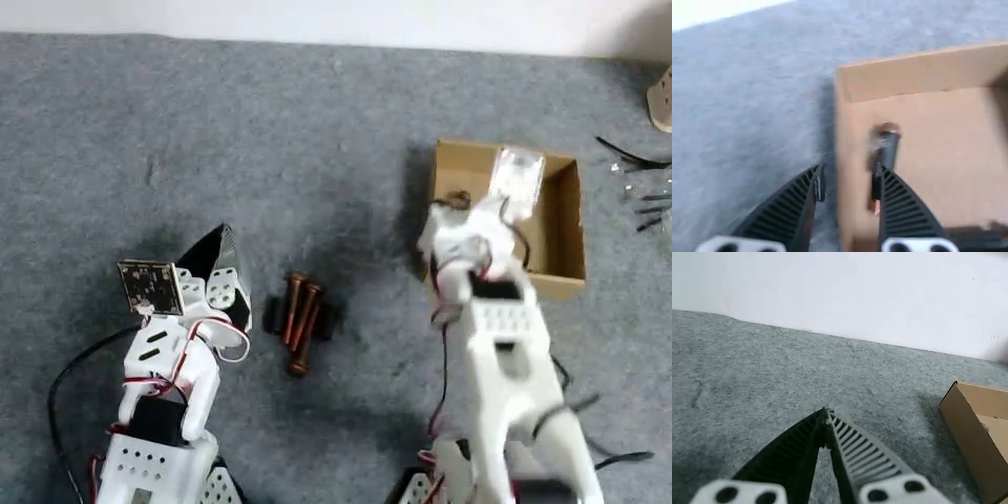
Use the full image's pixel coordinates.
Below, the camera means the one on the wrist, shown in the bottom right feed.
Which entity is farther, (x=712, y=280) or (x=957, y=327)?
(x=957, y=327)

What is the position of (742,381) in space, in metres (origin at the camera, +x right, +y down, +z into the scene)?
(-0.120, 0.004, 0.292)

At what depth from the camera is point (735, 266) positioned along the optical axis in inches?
14.44

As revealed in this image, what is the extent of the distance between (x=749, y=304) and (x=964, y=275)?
1.235 ft

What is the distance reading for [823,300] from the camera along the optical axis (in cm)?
41.3

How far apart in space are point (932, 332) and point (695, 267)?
1.406 ft

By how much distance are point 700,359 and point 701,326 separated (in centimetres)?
8.8

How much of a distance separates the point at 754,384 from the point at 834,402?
0.334 ft

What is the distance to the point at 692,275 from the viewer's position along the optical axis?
0.368 meters

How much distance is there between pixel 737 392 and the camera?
27.5 cm

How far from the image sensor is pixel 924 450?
0.270m

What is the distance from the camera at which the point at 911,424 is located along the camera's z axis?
0.984ft

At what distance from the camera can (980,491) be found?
0.240 metres

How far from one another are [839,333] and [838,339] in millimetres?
19

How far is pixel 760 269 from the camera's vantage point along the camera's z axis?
374 millimetres

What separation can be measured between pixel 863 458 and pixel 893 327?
1.332 feet

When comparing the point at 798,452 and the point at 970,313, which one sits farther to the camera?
the point at 970,313

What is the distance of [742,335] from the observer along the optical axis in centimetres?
37.5

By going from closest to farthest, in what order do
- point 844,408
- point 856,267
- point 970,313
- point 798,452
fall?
point 798,452, point 844,408, point 856,267, point 970,313

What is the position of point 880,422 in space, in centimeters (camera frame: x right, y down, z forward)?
(4.9, 5.5, 29.0)

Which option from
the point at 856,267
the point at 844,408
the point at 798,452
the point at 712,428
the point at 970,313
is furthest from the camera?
the point at 970,313

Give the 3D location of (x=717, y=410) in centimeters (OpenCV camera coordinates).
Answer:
(-12.8, 3.3, 24.8)

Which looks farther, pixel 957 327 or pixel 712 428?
pixel 957 327
